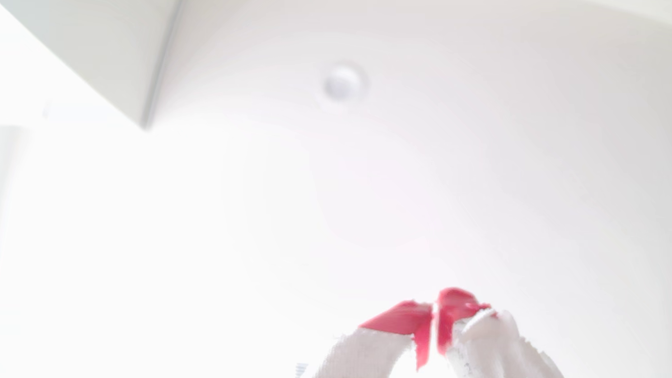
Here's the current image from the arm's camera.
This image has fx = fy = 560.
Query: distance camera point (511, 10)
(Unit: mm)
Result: roughly 458 millimetres
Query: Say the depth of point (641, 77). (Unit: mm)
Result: roughly 442 millimetres
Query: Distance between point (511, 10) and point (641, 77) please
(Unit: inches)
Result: roughly 5 inches
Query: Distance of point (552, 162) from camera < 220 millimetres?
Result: no
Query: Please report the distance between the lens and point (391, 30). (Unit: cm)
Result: roughly 46 centimetres
